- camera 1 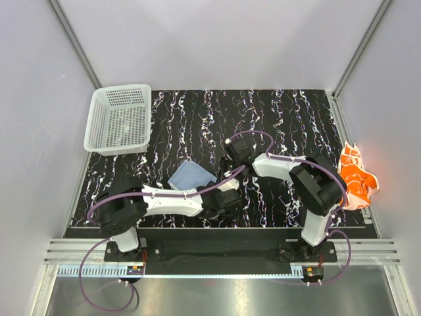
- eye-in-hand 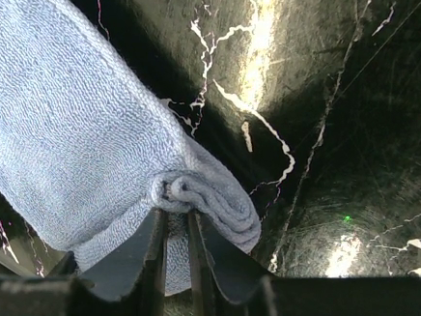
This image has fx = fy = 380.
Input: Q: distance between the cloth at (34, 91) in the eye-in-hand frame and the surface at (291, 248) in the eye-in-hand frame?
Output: 12.0 centimeters.
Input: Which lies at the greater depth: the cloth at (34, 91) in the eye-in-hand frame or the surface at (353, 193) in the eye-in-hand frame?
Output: The cloth at (34, 91) in the eye-in-hand frame.
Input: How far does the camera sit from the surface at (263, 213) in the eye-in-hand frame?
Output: 14.3 centimeters.
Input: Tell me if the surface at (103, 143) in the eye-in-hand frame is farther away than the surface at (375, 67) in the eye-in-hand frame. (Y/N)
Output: Y.
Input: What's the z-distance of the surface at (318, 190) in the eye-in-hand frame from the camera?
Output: 12.7 centimeters.
